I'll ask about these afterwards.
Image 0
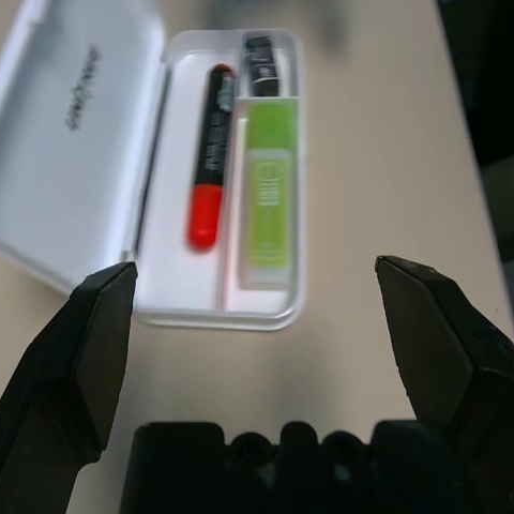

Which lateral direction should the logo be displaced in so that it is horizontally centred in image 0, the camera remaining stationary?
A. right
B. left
A. right
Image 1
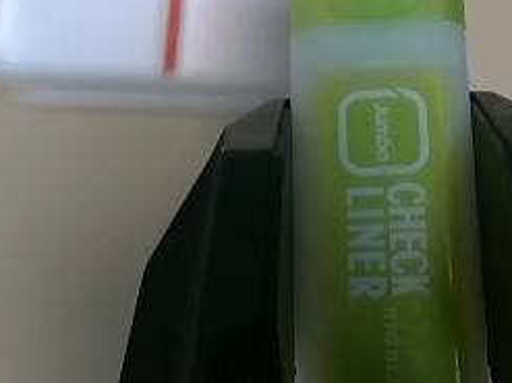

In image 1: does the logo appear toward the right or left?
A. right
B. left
A. right
